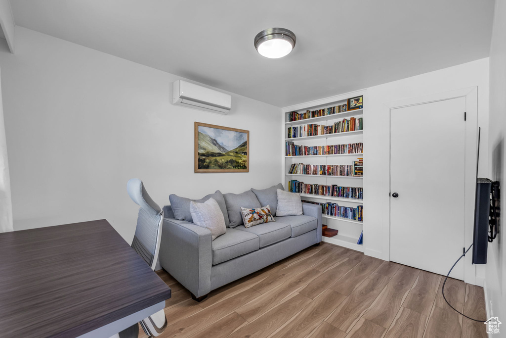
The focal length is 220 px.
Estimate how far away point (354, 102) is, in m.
3.44
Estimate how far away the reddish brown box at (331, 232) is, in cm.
379.1
